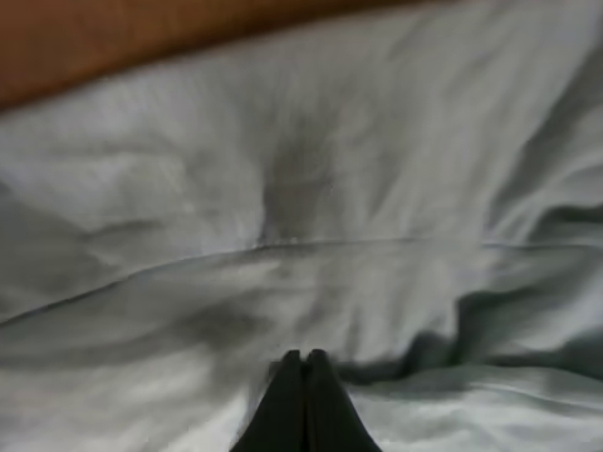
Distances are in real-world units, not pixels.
(1) Measure the straight-line distance from the spot at pixel (185,266) to the spot at pixel (294,33). Reply in plain English.
Solution: Around 6.9cm, point to point.
(2) How far away does the cloth at (283,188) sit from the point where this was shot? Reply in plain English.
Solution: It's about 11.1cm away.
(3) Let me check the distance from the cloth at (283,188) to the spot at pixel (466,425). Reply in plain English.
Solution: My estimate is 9.0cm.
(4) What is the distance between the camera and the spot at pixel (128,305)? Reply in plain English.
Solution: Somewhere near 11.1cm.
